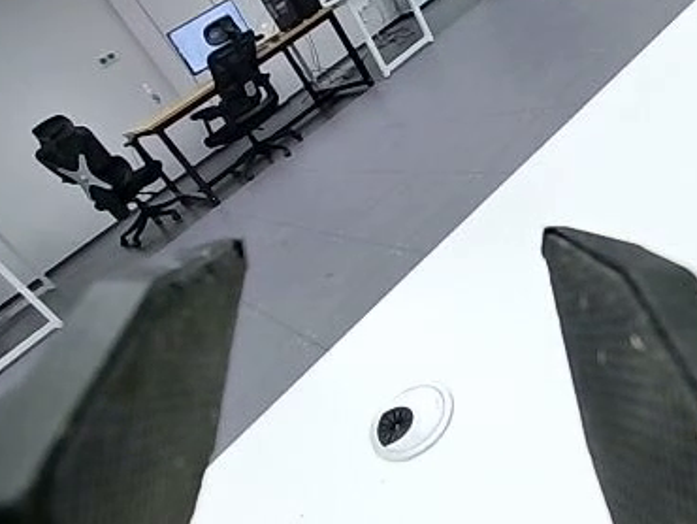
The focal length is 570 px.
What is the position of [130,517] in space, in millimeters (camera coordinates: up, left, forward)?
(-28, 24, 65)

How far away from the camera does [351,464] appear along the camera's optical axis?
0.348 metres

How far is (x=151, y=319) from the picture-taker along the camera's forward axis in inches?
2.68

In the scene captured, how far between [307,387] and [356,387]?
0.045 m

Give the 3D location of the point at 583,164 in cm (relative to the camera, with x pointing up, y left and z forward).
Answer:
(8.4, -20.3, 48.5)

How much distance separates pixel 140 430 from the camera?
0.218 ft

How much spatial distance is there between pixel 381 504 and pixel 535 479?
0.084 m

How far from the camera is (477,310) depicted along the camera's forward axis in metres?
0.402

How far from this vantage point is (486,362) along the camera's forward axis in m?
0.358

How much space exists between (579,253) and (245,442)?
0.369m

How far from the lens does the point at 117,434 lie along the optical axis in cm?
6.3

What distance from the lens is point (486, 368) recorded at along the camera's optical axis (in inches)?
14.00

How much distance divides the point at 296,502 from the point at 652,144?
1.254ft

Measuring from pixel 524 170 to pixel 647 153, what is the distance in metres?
0.105

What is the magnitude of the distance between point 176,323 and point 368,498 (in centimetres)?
28.1

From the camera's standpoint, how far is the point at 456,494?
0.299 meters

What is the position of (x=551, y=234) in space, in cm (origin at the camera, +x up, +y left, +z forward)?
(0.5, -3.3, 9.2)

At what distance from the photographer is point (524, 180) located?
0.512 metres
